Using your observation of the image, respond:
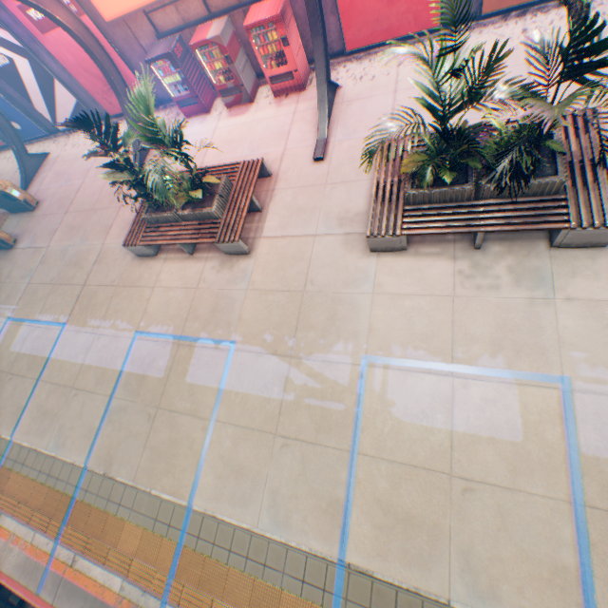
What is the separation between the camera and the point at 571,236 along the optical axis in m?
5.02

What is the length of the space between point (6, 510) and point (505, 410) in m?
11.0

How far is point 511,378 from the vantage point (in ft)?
15.9

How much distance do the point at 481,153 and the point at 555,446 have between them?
14.1 ft

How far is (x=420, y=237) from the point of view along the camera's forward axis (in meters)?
6.35

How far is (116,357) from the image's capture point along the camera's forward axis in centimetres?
794

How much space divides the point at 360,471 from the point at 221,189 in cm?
700

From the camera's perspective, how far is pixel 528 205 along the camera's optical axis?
5219mm

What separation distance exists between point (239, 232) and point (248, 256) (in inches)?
26.9

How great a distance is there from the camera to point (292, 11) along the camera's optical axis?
28.5 ft

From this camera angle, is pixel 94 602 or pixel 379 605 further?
pixel 94 602

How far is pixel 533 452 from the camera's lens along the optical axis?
4422 mm

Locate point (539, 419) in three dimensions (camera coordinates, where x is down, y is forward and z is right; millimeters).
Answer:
(1726, 4547, 3517)

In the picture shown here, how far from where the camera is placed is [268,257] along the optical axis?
752 cm

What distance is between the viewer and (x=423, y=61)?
3.95m

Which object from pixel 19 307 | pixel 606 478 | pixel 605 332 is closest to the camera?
pixel 606 478

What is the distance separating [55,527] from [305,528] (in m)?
5.78

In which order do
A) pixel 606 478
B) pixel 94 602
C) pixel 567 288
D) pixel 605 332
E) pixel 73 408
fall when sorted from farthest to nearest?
pixel 73 408 > pixel 94 602 > pixel 567 288 > pixel 605 332 > pixel 606 478

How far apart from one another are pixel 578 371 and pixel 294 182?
7.14 meters

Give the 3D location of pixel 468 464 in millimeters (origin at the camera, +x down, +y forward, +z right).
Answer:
(2433, 4621, 2505)

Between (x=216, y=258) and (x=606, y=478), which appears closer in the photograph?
(x=606, y=478)

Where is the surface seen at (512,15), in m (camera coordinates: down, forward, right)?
(-7.39, 7.80, 5.35)
